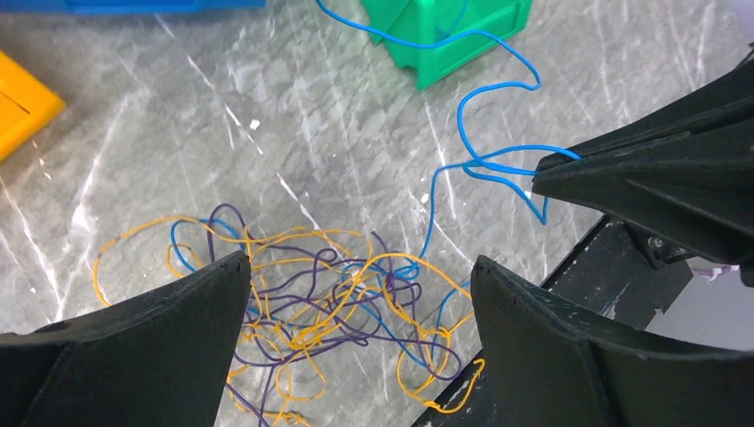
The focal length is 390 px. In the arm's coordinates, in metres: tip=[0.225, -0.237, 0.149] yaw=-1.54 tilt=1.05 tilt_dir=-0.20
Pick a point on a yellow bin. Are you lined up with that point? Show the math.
Yellow bin: at (32, 106)
Where the gripper would land if lowered vertically: (298, 260)
Gap right in the picture ≈ -0.147 m
Gap up in the picture ≈ 0.078 m
Picture right, in the arm's axes = (cos(yaw), sin(yaw)) = (cos(-1.54), sin(-1.54)) = (0.031, -1.000)
Picture up, in the arm's axes = (-sin(yaw), cos(yaw)) = (1.000, 0.031)
Move = gap right * picture right + gap up * picture up = -0.147 * (0.031, -1.000) + 0.078 * (1.000, 0.031) = (0.073, 0.149) m
Target = tip + move = (0.225, -0.237) + (0.073, 0.149) = (0.298, -0.088) m
Distance to move = sqrt(0.073^2 + 0.149^2) = 0.166 m
Lined up (within 0.02 m)? 0.166 >= 0.02, so no
